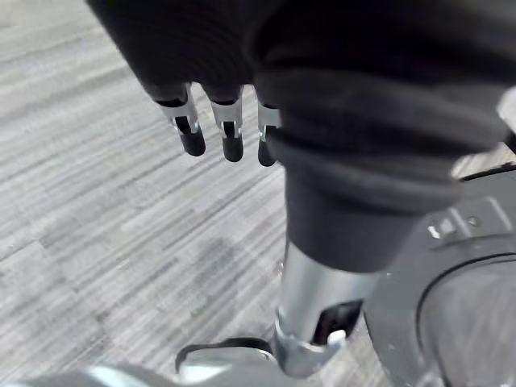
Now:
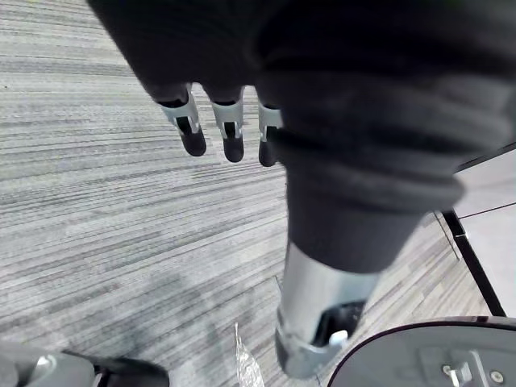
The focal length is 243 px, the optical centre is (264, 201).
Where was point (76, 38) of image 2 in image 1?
[59, 64]
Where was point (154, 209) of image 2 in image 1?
[181, 191]
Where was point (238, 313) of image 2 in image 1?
[280, 255]
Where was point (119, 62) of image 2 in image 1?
[102, 71]
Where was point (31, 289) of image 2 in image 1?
[115, 279]
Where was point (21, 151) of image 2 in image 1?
[61, 179]
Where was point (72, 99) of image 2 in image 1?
[80, 121]
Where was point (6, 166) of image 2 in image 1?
[56, 195]
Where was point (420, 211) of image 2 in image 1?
on the gripper
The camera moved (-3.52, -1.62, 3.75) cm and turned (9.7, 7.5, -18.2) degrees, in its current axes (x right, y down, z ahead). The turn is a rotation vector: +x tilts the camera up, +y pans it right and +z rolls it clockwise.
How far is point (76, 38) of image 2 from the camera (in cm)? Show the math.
In image 1: (59, 64)
Lens distortion: small
Without the rotation = (59, 64) rotated by (-9.7, -7.5, 18.2) degrees = (74, 42)
Shift in y = 42 − 38 = 4 px, too small to triangulate
Depth by eye ≈ 52.0 cm
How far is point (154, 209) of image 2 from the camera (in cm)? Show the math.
In image 1: (181, 191)
Lens distortion: small
Without the rotation = (181, 191) rotated by (-9.7, -7.5, 18.2) degrees = (145, 200)
Shift in x = 145 − 154 = -9 px, too small to triangulate
Depth by eye ≈ 48.5 cm
